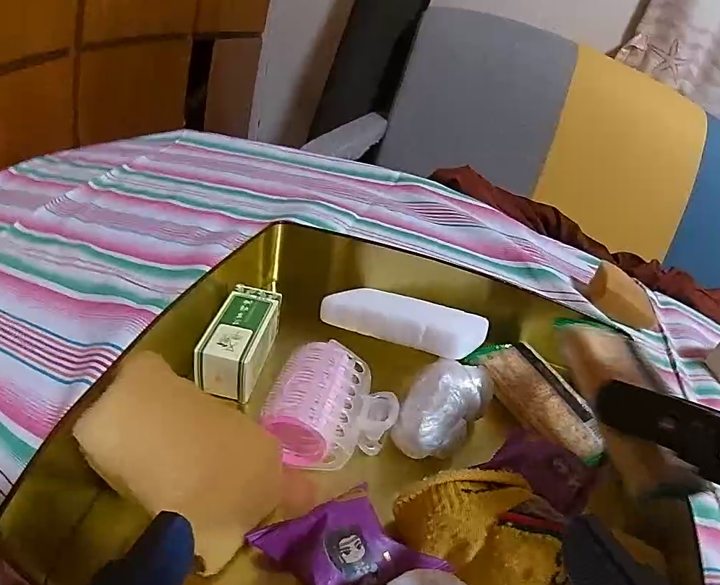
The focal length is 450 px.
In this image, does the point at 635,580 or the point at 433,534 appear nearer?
the point at 635,580

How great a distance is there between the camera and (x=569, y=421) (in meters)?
0.23

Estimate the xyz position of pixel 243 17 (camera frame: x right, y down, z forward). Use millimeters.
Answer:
(-328, -800, 1062)

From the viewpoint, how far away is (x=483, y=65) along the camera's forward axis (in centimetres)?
92.6

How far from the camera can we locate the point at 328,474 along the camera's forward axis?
198 mm

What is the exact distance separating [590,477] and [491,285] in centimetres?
14.8

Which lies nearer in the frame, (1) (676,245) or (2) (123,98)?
(2) (123,98)

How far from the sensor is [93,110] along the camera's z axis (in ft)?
2.28

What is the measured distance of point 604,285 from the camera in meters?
0.39

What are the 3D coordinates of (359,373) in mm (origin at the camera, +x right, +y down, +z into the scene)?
(0, 42, 227)

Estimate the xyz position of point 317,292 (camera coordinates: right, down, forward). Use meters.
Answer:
(-0.031, 0.000, 0.328)

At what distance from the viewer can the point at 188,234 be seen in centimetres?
37.6

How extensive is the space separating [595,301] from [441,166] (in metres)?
0.70

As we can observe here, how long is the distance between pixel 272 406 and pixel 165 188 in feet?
1.21

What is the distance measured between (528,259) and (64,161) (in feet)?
2.01

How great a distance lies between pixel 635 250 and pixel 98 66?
1.23 m

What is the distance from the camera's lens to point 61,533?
0.13 m

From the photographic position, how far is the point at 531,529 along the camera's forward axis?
0.13 meters

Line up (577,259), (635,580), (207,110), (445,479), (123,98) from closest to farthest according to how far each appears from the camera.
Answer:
(635,580) < (445,479) < (577,259) < (123,98) < (207,110)

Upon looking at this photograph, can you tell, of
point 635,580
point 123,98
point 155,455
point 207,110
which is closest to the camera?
point 635,580

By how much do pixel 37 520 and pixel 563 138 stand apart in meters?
1.09

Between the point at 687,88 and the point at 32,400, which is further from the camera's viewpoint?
the point at 687,88

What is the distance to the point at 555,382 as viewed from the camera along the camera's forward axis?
262 millimetres
